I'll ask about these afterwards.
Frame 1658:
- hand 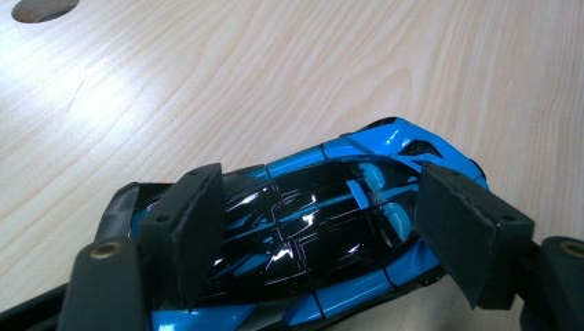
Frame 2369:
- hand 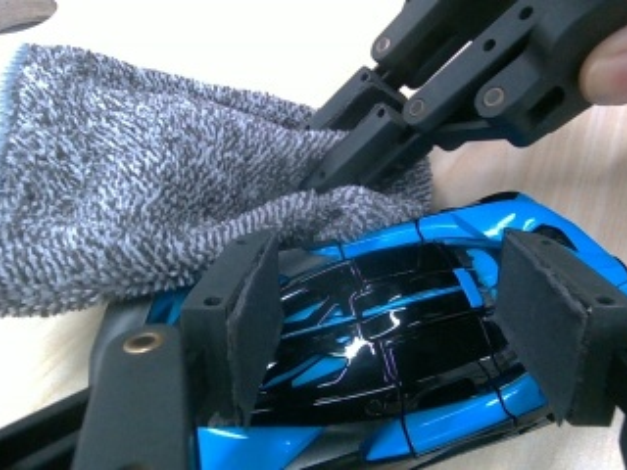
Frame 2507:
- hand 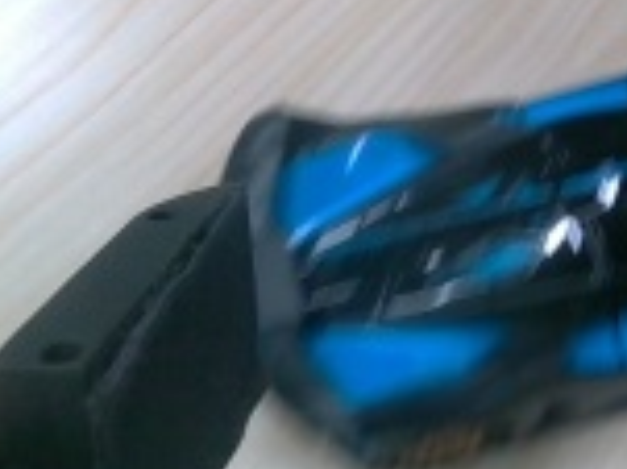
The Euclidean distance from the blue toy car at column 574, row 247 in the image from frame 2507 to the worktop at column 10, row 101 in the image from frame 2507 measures 14.2 centimeters.
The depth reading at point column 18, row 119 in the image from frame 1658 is 17.3 centimeters.
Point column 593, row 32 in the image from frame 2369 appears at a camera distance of 8.5 centimeters.
